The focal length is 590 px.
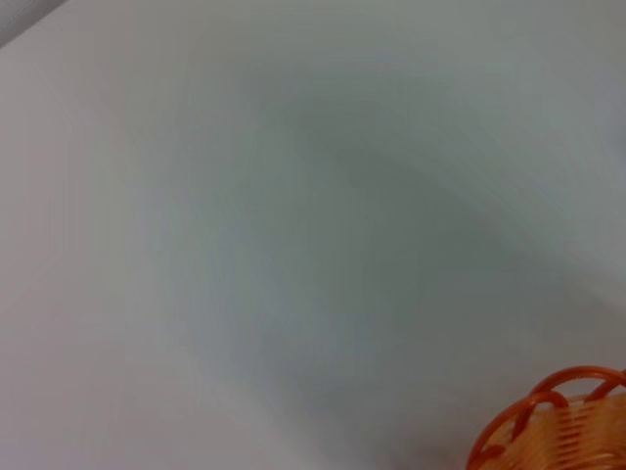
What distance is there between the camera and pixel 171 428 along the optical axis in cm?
22.2

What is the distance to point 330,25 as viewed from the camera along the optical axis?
30.4cm

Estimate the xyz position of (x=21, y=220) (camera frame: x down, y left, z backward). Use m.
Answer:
(-0.007, 0.124, -0.261)

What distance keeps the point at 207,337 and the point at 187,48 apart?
14.9 centimetres

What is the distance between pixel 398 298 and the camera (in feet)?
0.795

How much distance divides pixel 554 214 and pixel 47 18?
0.878 feet

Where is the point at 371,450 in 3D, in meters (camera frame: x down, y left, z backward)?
(0.077, -0.023, -0.218)

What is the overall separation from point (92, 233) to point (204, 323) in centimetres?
6.5

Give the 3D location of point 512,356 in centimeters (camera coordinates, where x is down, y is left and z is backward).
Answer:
(4.6, -7.9, -23.2)

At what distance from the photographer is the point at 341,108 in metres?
0.282

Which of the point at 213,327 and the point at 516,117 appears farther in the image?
the point at 516,117

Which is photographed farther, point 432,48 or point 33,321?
point 432,48

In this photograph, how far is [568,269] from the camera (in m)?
0.246

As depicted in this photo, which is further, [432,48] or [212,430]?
[432,48]

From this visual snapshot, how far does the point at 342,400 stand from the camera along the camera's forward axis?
0.225 metres

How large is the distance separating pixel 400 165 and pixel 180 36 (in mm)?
131

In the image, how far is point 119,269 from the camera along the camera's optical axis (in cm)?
25.0

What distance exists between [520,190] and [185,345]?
157 mm

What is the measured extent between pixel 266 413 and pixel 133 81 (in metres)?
0.171

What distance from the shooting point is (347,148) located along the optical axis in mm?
273

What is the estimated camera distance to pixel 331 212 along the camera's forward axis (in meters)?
0.259
